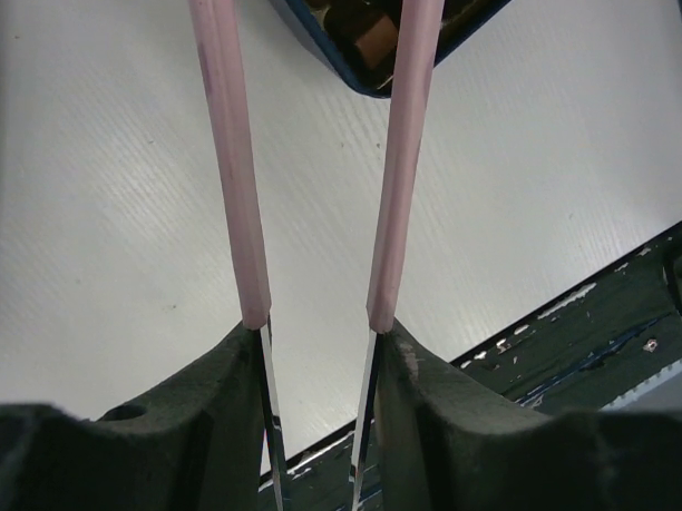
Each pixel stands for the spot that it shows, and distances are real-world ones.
distance pixel (614,229) to pixel (536,385) ... 0.127 meters.
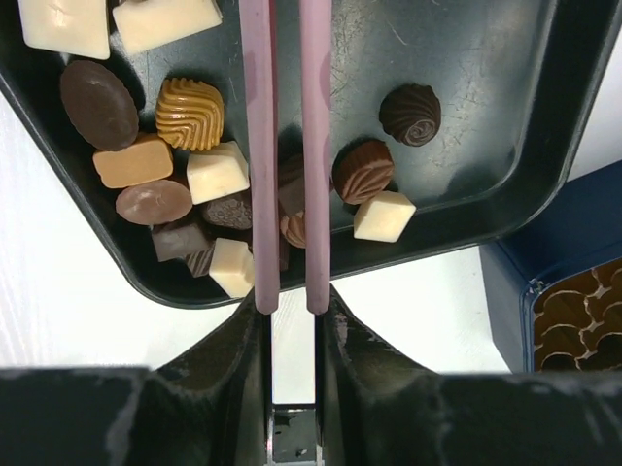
distance the black rimmed tray at (503,116) to pixel (291,392) ... 0.281 meters.
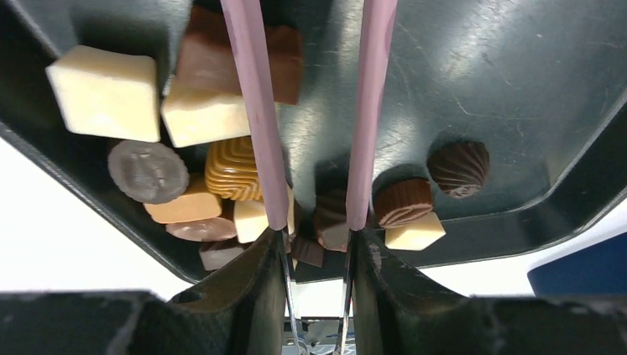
distance the ribbed dark round at (458,168) to pixel (436,252) ... 0.084 meters.
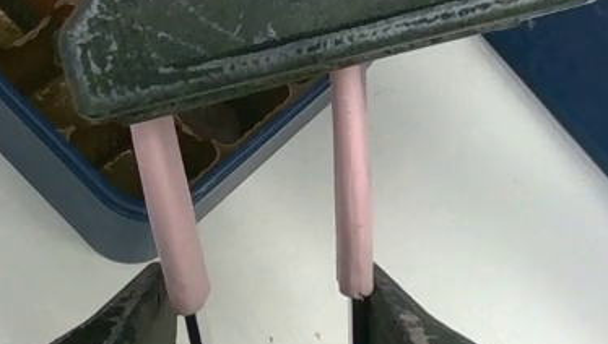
distance pixel (122,237) to pixel (316,341) ... 0.095 meters.
